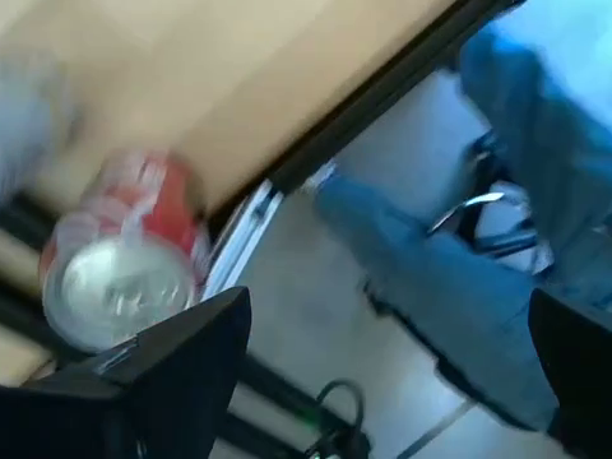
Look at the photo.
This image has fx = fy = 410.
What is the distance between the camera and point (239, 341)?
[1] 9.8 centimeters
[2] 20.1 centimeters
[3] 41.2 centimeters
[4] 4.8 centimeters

1

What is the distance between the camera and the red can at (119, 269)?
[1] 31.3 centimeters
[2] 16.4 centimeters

2

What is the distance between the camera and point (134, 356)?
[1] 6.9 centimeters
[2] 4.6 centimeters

1

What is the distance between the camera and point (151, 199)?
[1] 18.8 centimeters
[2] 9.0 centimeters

1

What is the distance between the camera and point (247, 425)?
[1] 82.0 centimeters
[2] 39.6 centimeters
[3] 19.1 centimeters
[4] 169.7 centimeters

2

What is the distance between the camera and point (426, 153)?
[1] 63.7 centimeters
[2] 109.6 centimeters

2

